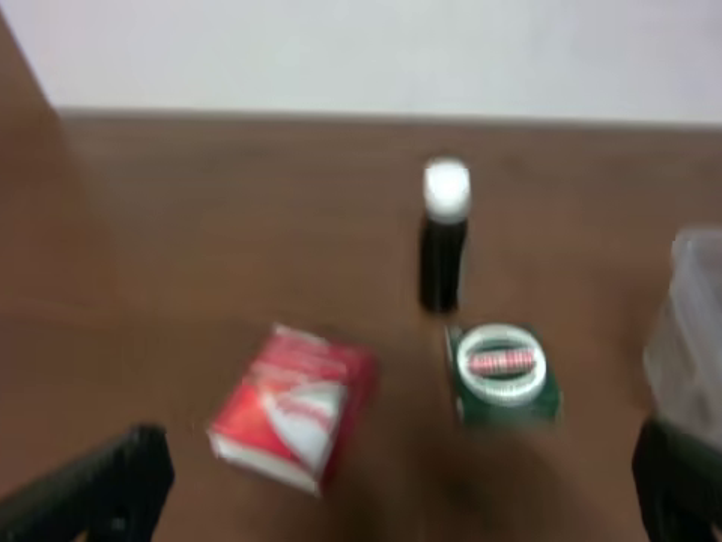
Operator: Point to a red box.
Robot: (294, 407)
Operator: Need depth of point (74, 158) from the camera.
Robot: 59.6 cm.
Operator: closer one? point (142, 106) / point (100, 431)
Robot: Point (100, 431).
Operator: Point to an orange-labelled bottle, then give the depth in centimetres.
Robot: No orange-labelled bottle visible.
